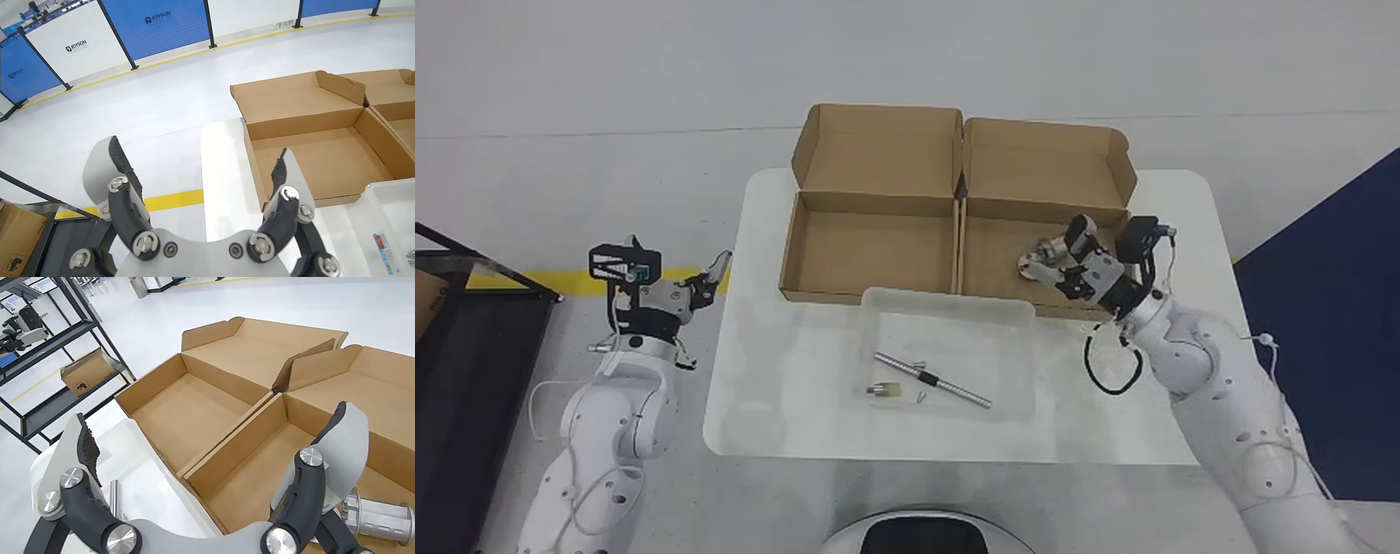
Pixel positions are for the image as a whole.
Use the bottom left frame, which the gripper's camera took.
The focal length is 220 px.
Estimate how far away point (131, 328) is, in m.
3.312
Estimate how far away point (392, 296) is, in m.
1.562
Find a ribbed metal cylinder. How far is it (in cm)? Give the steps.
Location: (379, 519)
Opposite edges: (373, 536), (382, 503)
Size in the image = sqrt((382 - 373)**2 + (536 - 503)**2) = 34 px
Real size ~ 3.8 cm
Distance from the camera = focal length * real size / size in the image = 220 * 3.8 / 34 = 24.6 cm
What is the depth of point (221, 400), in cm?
51.2
